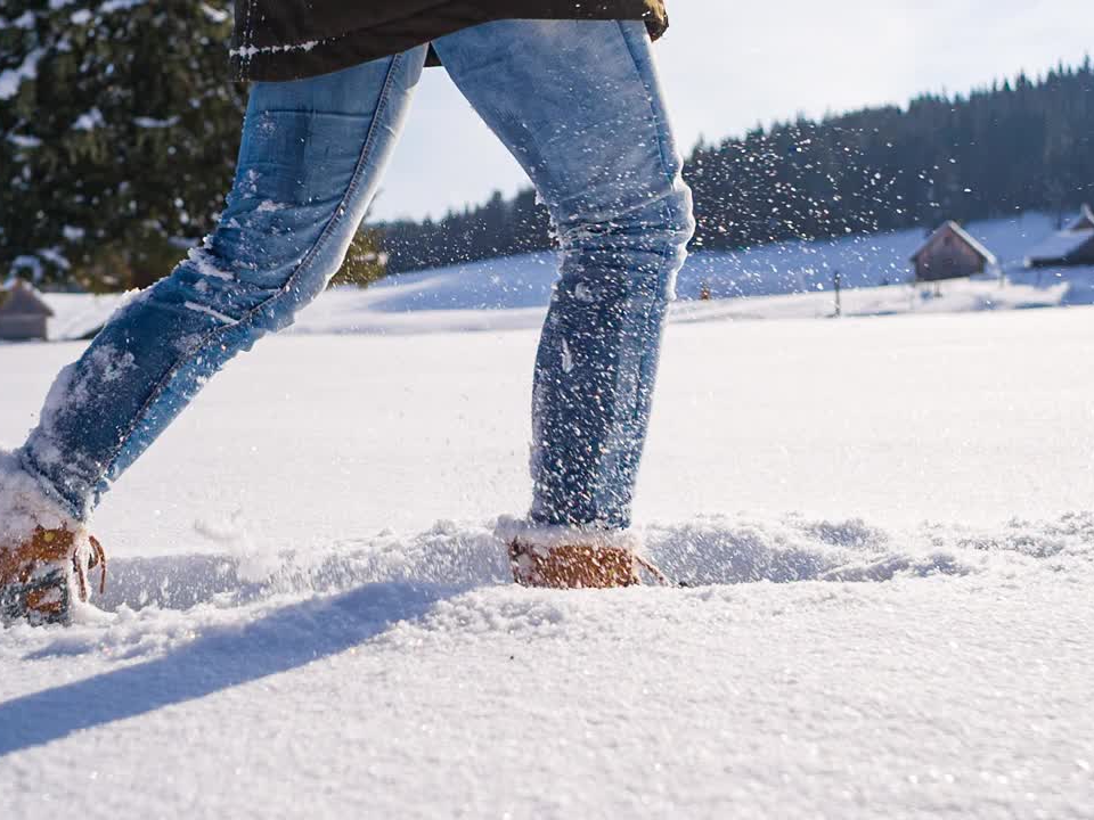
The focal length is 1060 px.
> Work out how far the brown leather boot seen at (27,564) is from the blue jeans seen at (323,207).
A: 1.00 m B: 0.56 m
B
